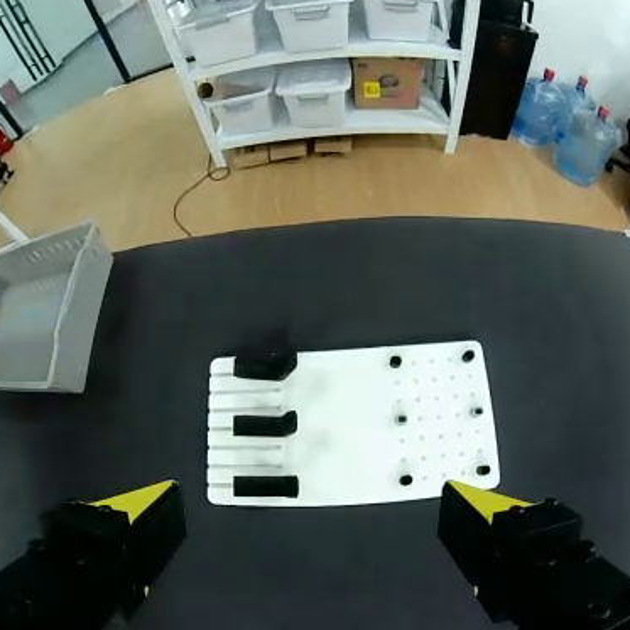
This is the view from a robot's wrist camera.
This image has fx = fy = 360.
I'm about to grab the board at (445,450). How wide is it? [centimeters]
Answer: around 15.8 centimeters
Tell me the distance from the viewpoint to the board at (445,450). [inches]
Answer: around 13.0 inches
